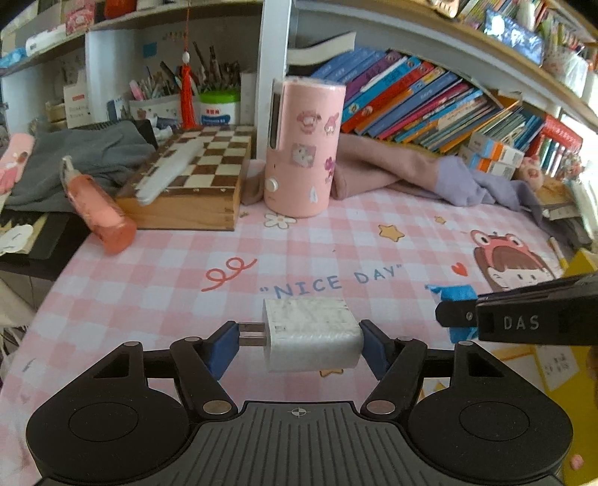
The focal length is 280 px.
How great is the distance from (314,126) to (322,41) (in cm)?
24.2

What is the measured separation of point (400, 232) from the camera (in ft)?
1.117

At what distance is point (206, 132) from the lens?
43.1cm

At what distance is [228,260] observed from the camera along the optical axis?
270mm

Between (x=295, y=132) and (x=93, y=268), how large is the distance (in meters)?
0.258

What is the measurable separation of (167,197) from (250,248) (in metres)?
0.105

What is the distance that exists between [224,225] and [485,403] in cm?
28.8

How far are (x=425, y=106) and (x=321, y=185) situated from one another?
1.115 feet

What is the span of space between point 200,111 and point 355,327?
51.6cm

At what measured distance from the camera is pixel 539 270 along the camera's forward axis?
32.3cm

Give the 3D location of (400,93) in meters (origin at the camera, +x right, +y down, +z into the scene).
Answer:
(0.192, -0.315, 0.445)

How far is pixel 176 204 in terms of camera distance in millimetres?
274

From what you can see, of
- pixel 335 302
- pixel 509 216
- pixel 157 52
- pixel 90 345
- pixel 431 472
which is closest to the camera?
pixel 431 472

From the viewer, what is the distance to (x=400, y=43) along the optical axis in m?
0.479

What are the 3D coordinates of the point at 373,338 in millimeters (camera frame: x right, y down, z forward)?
(33, 36, 118)

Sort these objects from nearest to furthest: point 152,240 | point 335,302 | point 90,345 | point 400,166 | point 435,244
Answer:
point 335,302 → point 90,345 → point 152,240 → point 435,244 → point 400,166

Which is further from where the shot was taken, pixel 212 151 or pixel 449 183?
pixel 449 183

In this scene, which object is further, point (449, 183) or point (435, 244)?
point (449, 183)

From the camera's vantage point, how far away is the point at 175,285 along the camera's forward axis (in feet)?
0.785

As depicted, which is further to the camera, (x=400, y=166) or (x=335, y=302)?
(x=400, y=166)

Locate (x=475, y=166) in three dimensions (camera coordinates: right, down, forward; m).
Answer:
(0.359, -0.188, 0.472)

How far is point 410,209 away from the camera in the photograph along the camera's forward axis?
38.9 cm

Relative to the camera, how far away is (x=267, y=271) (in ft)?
0.871
